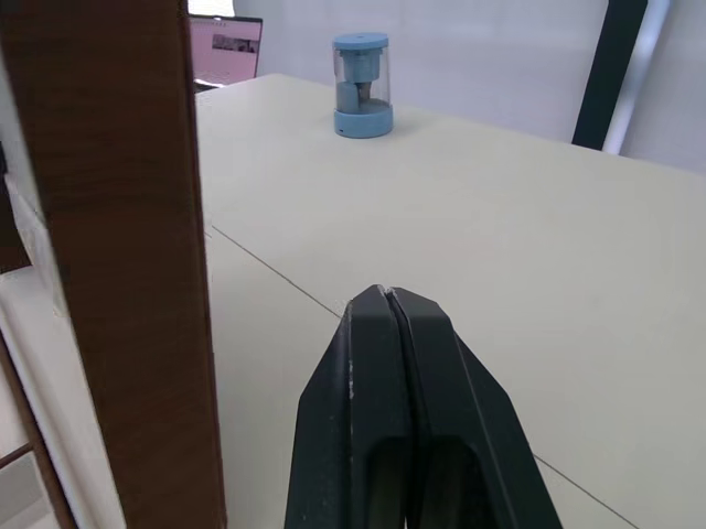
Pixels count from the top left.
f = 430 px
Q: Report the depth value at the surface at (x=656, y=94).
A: 76.0 centimetres
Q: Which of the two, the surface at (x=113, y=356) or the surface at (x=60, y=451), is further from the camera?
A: the surface at (x=60, y=451)
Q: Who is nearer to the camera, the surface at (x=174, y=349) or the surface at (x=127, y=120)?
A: the surface at (x=127, y=120)
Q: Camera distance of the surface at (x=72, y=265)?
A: 7.7 centimetres
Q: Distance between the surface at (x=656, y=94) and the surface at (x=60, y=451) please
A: 96.9 centimetres
